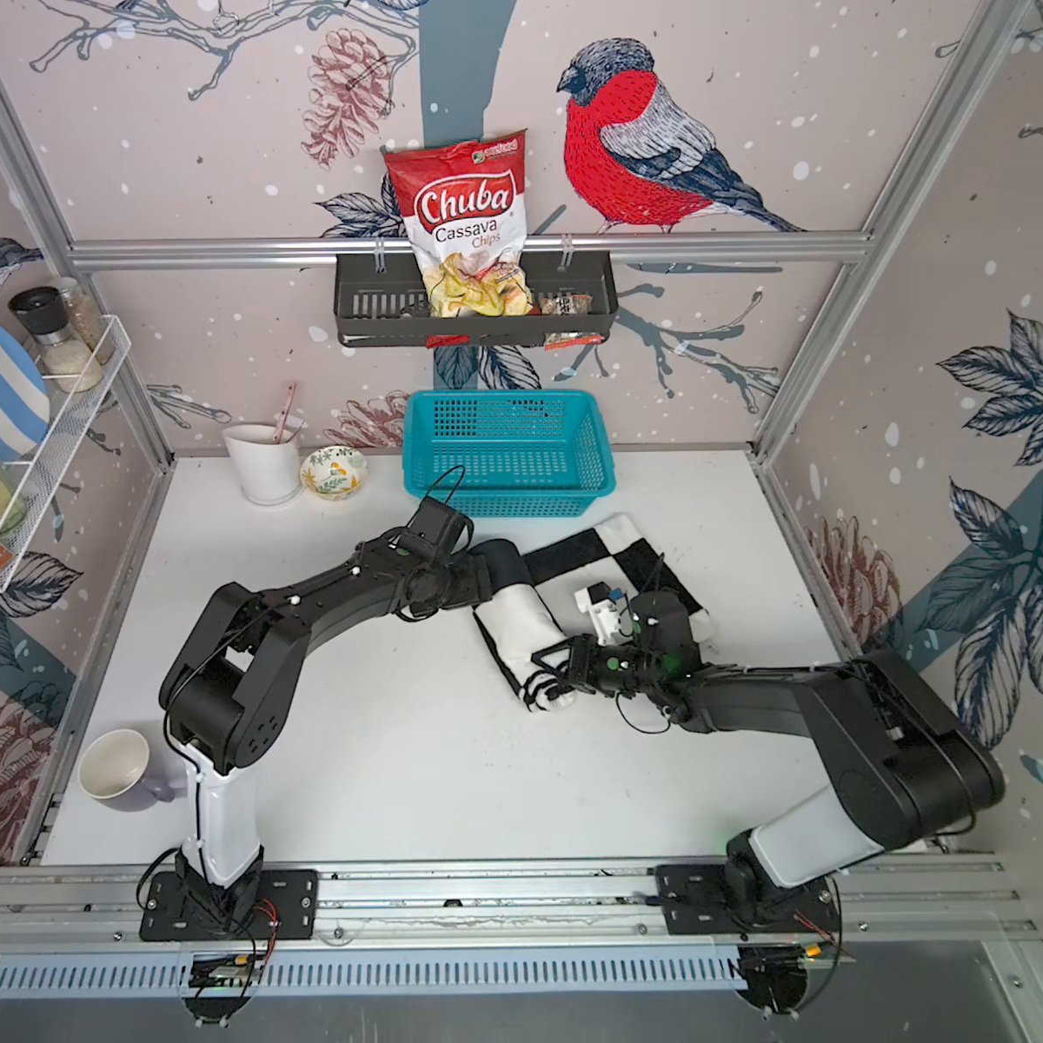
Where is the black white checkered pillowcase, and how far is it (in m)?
(530, 608), 0.931 m
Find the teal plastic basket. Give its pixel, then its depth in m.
(494, 454), 1.232 m
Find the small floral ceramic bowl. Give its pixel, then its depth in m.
(335, 474), 1.194 m
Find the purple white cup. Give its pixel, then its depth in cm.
(120, 756), 77.8 cm
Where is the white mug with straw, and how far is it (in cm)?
(264, 455), 106.2 cm
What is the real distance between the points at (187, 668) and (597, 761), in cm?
58.3
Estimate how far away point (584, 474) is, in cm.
114.7
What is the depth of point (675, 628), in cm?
74.3
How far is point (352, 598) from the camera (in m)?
0.614
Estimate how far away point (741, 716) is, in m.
0.625
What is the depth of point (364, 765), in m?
0.872
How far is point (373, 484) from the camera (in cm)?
118.6
